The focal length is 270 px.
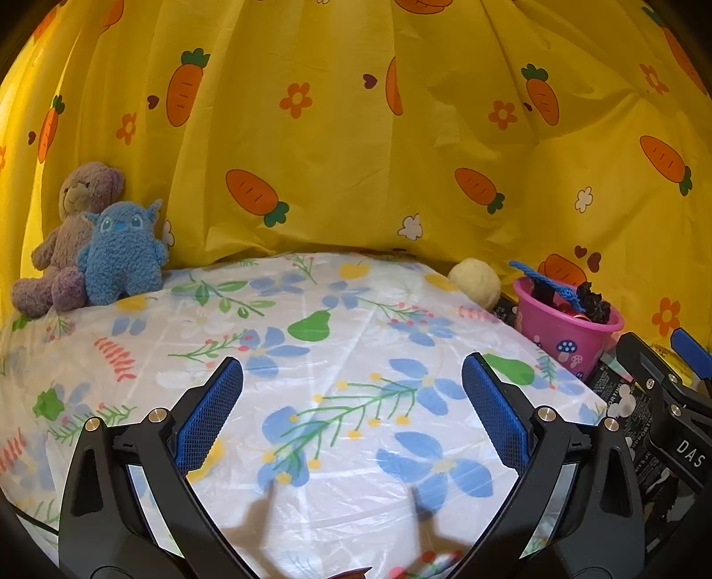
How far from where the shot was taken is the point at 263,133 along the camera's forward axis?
49.2cm

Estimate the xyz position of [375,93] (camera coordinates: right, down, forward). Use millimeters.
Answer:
(44, -357, 416)

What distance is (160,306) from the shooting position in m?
0.368

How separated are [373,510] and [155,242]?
0.547 metres

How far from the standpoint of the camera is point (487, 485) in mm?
163

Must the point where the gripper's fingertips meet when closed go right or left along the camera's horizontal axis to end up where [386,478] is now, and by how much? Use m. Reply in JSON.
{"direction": "right", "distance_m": 0.029}

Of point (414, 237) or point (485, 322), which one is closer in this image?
point (485, 322)

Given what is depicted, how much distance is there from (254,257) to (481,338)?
0.490 meters

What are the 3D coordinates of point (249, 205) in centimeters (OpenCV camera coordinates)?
(-22.7, -17.5, 55.3)

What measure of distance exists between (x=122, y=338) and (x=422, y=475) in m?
0.417

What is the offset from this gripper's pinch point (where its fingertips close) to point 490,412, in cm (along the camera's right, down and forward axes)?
(4.9, 1.0, -5.1)

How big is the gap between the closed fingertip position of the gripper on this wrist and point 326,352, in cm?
21.3

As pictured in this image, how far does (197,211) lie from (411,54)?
0.601 meters

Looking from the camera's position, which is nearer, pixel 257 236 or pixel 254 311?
pixel 254 311

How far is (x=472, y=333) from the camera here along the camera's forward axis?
396mm

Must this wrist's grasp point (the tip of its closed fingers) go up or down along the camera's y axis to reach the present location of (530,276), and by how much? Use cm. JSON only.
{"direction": "up", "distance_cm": 4.8}

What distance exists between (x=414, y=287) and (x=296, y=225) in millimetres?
288

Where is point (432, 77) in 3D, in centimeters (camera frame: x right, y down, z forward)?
(19.9, -51.1, 50.5)

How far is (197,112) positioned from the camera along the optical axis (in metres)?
0.354

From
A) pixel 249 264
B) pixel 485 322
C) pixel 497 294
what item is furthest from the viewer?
pixel 497 294

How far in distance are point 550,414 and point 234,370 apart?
11.8 centimetres

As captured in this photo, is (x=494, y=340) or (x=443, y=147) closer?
(x=494, y=340)

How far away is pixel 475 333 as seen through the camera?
396mm

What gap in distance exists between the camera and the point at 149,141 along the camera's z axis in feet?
1.250

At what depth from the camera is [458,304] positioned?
1.561 ft

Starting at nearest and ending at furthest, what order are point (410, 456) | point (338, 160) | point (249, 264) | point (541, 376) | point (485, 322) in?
1. point (410, 456)
2. point (541, 376)
3. point (485, 322)
4. point (338, 160)
5. point (249, 264)

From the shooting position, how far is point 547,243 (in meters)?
0.588
